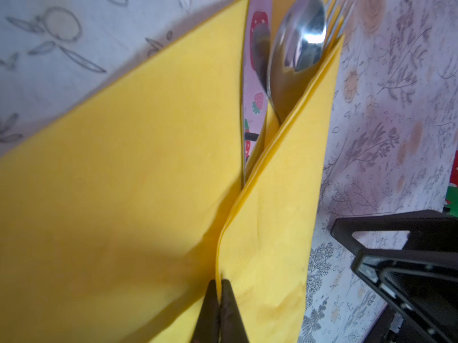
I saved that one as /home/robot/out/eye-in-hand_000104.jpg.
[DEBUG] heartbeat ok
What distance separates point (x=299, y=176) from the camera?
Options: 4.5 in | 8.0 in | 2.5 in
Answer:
4.5 in
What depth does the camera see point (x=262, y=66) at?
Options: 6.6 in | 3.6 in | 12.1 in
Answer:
3.6 in
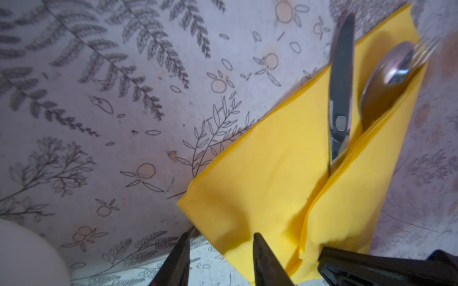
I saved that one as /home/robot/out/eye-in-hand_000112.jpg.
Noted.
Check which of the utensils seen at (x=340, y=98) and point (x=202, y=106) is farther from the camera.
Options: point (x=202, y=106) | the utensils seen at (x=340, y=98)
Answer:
the utensils seen at (x=340, y=98)
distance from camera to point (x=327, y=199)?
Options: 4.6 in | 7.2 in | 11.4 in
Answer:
4.6 in
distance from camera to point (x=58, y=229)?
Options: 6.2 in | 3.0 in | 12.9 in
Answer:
3.0 in
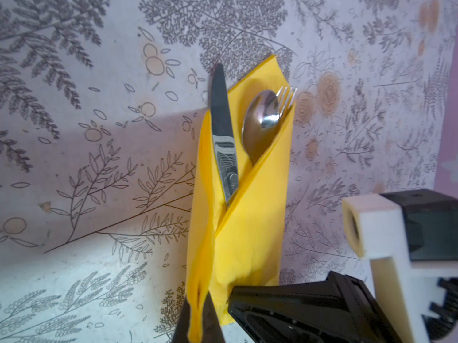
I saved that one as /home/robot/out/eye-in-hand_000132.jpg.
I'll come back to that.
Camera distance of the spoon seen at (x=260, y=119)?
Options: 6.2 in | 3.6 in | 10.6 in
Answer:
6.2 in
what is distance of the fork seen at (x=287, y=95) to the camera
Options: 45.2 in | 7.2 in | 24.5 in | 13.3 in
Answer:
7.2 in
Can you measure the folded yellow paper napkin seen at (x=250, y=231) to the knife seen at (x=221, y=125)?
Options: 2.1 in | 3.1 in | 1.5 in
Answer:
3.1 in
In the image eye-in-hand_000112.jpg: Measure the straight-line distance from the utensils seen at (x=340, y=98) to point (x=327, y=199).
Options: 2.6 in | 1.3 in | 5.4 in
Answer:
2.6 in
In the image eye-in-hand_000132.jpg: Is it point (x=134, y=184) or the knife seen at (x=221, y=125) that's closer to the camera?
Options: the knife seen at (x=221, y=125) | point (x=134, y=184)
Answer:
point (x=134, y=184)
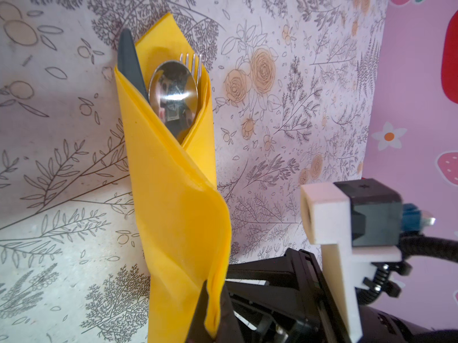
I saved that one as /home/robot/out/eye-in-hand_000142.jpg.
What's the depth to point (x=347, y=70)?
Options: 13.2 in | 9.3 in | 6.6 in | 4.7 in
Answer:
13.2 in
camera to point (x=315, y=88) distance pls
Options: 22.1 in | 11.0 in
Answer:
11.0 in
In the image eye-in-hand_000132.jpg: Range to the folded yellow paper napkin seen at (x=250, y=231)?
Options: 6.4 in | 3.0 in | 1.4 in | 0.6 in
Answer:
6.4 in
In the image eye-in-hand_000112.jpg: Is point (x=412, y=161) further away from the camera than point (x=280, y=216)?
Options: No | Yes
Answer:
Yes
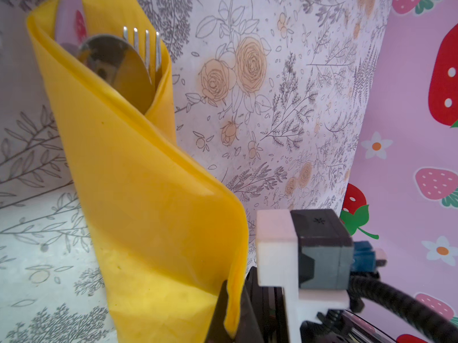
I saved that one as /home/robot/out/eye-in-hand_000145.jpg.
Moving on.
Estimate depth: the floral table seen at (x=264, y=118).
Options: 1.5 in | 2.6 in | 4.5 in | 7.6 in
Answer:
7.6 in
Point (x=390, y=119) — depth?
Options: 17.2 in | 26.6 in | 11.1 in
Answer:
17.2 in
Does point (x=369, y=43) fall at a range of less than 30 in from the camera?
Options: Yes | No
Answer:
Yes
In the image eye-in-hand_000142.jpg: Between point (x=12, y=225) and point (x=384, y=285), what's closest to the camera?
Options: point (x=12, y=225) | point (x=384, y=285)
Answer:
point (x=12, y=225)
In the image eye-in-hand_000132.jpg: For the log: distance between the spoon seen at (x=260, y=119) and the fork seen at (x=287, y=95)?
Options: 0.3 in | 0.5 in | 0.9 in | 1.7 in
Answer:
1.7 in
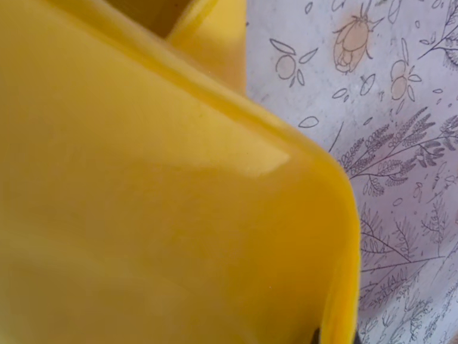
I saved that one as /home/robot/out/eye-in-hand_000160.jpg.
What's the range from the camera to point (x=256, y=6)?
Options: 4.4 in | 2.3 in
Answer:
4.4 in
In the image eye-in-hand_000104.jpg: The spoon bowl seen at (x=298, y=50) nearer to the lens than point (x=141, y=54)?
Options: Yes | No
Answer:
No
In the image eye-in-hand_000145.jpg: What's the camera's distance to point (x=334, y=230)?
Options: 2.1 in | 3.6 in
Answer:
3.6 in
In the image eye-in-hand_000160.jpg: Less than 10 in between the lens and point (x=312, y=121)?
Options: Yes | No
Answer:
Yes
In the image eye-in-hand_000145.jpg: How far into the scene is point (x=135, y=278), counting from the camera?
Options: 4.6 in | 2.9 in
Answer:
4.6 in
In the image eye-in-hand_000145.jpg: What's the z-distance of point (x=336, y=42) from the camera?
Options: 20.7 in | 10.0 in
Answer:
10.0 in
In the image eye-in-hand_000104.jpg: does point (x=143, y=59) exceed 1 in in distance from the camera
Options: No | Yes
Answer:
Yes
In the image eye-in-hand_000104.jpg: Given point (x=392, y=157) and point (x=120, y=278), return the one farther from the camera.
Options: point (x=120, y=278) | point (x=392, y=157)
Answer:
point (x=392, y=157)
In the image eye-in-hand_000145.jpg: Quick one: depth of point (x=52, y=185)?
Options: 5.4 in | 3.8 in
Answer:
3.8 in
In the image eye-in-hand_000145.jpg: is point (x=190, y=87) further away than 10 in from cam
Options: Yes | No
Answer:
No
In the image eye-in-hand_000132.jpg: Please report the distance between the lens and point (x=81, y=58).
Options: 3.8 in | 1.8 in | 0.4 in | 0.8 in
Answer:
3.8 in
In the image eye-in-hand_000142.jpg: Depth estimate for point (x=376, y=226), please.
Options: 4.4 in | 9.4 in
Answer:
4.4 in
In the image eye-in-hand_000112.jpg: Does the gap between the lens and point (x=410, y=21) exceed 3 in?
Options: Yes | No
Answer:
Yes
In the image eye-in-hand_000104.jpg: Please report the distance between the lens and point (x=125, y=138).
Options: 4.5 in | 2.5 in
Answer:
2.5 in
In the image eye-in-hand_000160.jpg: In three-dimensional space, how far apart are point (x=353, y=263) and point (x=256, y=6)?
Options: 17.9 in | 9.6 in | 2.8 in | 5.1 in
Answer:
2.8 in
